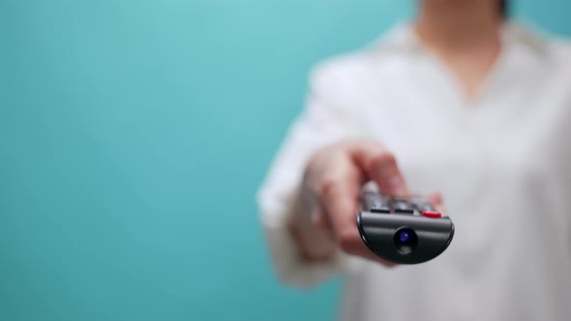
Query: closest to cam between the spot at (345, 189) and the spot at (378, 242)?
Result: the spot at (378, 242)
Query: closest to cam between the spot at (352, 152) and the spot at (395, 248)?
Result: the spot at (395, 248)
Query: How far into the scene is the black remote control @ (403, 228), counting from the camera?
Result: approx. 35.0 cm
